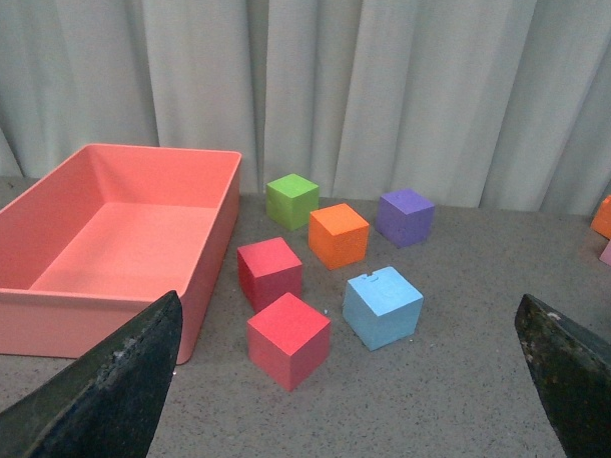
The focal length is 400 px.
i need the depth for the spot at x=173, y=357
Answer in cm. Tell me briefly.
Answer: Its depth is about 9 centimeters.
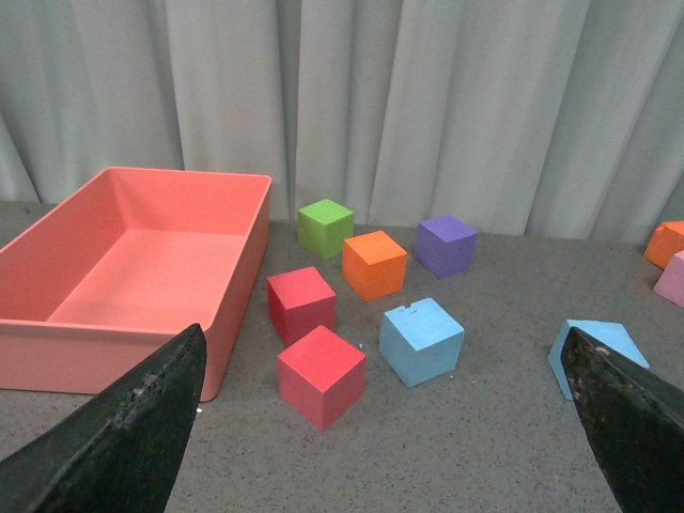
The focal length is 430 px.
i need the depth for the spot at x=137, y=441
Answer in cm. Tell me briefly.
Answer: Its depth is about 7 centimeters.
